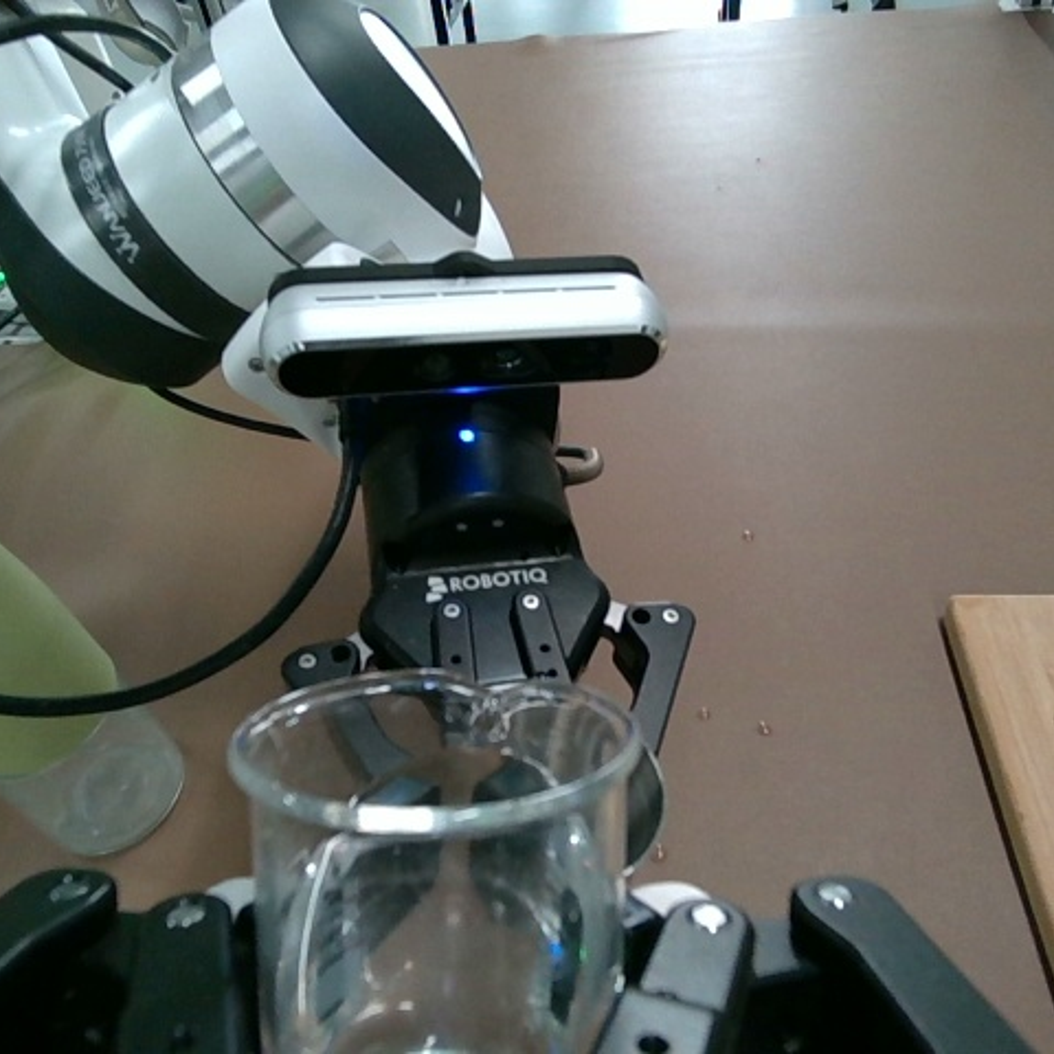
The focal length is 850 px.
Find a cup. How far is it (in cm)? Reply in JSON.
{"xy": [442, 813], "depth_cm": 10.8}
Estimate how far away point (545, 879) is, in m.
0.110
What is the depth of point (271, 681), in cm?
49.7
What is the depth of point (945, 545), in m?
0.517
